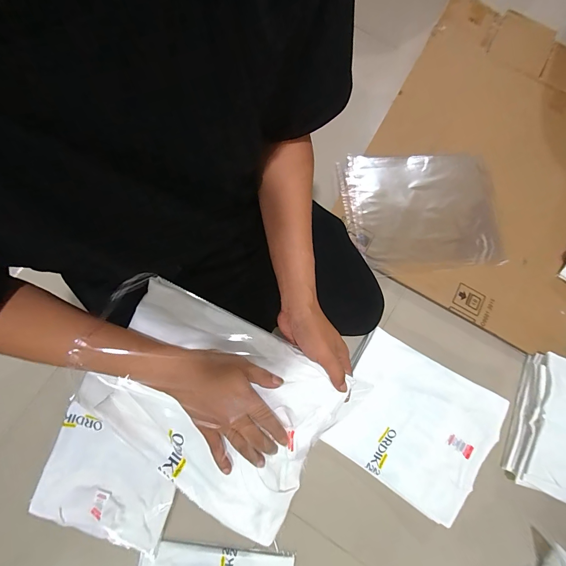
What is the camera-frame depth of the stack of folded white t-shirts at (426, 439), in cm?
72.1
